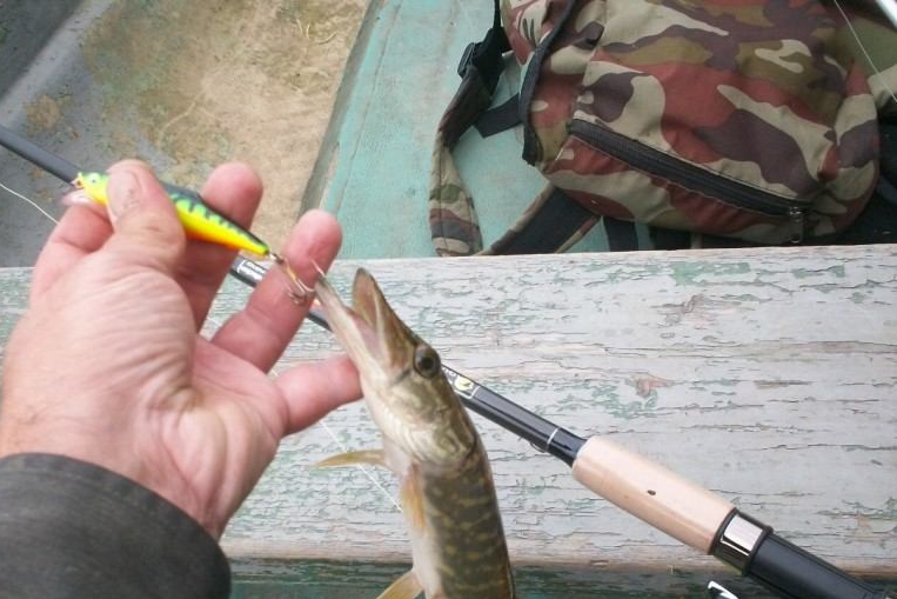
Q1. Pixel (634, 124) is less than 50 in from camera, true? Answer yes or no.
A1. Yes

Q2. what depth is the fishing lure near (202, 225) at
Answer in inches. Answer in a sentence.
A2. I'd say 18.8 in.

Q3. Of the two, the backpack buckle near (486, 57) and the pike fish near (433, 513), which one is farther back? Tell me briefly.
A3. Probably the backpack buckle.

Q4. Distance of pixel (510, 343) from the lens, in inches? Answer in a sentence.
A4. Its depth is about 22.9 in.

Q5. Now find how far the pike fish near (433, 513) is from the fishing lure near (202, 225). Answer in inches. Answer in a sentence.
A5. It comes to 6.2 in.

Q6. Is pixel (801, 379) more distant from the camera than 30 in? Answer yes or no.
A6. No

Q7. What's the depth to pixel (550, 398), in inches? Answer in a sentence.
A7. Its depth is about 22.0 in.

